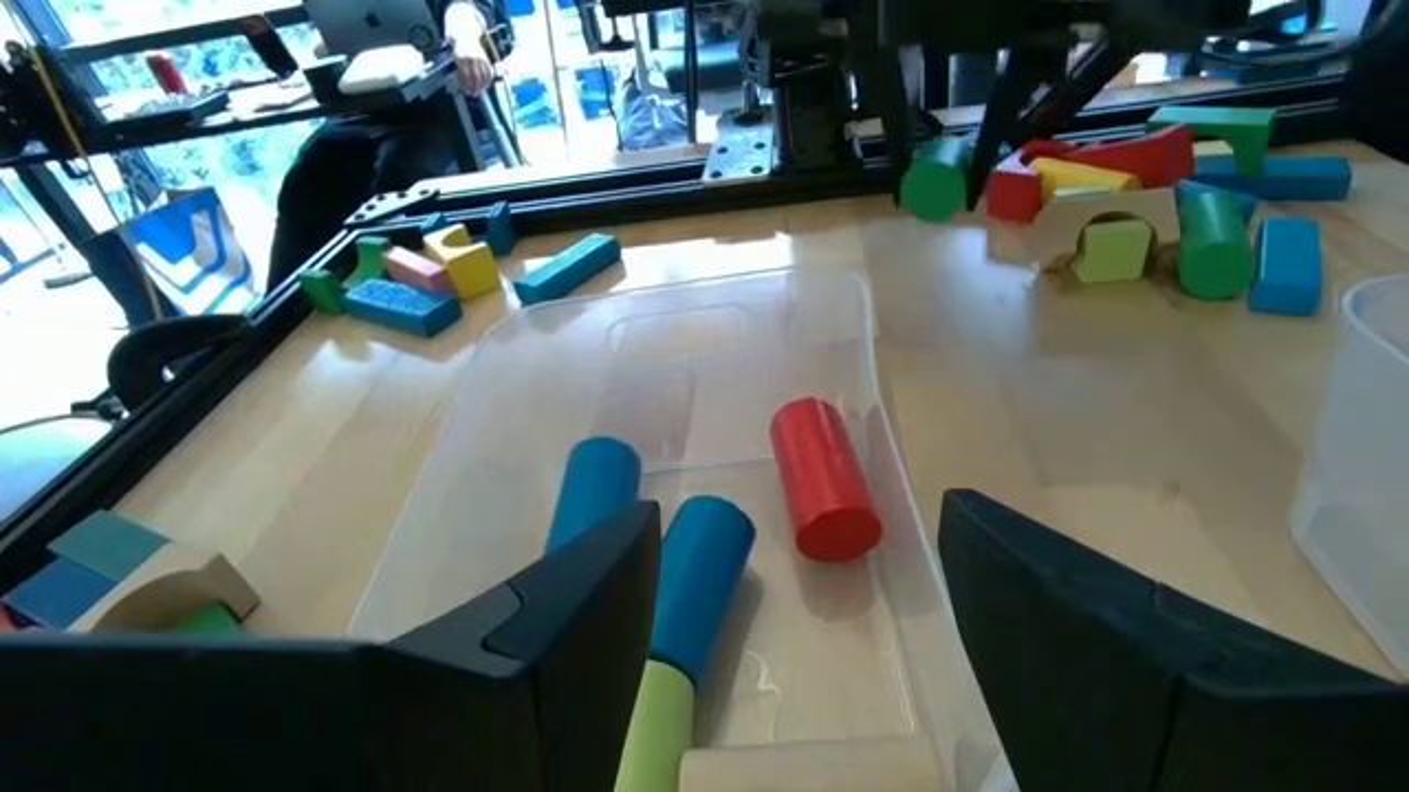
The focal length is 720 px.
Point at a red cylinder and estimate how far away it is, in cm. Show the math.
Pixel: (822, 476)
Edges: (782, 490), (861, 470)
Span in pixels = √((861 - 782)² + (490 - 470)²) = 81 px
True span ≈ 2.8 cm
Depth = focal length · true span / span in pixels = 720 · 2.8 / 81 = 24.9 cm
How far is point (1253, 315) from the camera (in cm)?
33.3
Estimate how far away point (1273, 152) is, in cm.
46.7
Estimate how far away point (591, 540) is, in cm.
8.4
